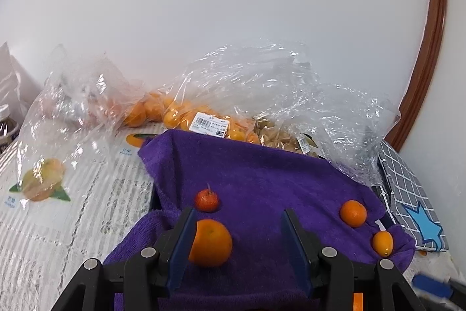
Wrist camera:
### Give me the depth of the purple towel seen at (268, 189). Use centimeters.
26.8 cm

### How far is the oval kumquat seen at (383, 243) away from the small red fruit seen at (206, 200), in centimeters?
23.5 cm

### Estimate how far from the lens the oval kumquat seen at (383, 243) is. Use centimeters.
20.5 cm

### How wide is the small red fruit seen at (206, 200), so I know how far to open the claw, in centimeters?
2.5 cm

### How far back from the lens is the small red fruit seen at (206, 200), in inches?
7.6 in

